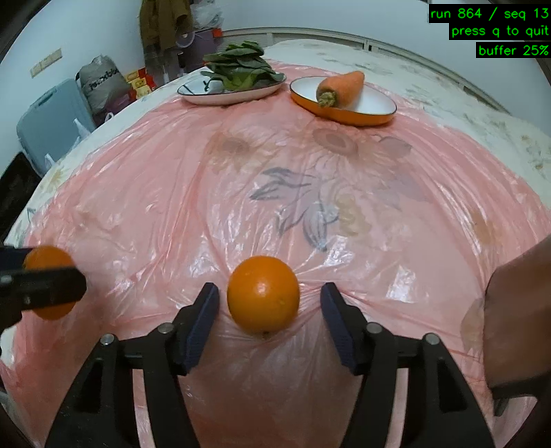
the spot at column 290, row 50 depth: 0.567 meters
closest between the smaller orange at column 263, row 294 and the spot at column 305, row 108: the smaller orange at column 263, row 294
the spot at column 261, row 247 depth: 0.133 meters
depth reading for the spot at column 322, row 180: 0.165 meters
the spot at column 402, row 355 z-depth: 0.060 meters
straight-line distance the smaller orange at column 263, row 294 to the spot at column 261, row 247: 0.041 meters
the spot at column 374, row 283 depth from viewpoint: 0.117 meters
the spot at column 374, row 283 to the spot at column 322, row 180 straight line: 0.091 meters
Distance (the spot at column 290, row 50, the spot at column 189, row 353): 0.876 meters
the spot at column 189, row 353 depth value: 0.067 meters
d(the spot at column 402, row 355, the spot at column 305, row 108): 0.286 meters
